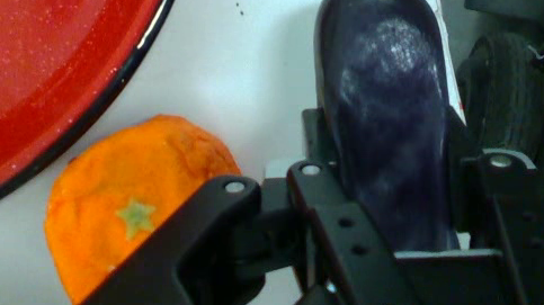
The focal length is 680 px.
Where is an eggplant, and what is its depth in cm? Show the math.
Location: (389, 114)
Edge pixels: (326, 119), (446, 109)
Size in the image = √((446 − 326)² + (119 − 109)²) = 120 px
Actual size ≈ 3.0 cm
Depth = focal length × actual size ÷ size in the image = 680 × 3.0 ÷ 120 = 17.0 cm
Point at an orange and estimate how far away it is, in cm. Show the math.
Location: (130, 211)
Edge pixels: (50, 251), (201, 130)
Size in the image = √((201 − 50)² + (251 − 130)²) = 193 px
Actual size ≈ 5.1 cm
Depth = focal length × actual size ÷ size in the image = 680 × 5.1 ÷ 193 = 18.0 cm
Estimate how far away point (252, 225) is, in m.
0.14
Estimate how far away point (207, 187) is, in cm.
14.8
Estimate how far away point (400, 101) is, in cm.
16.9
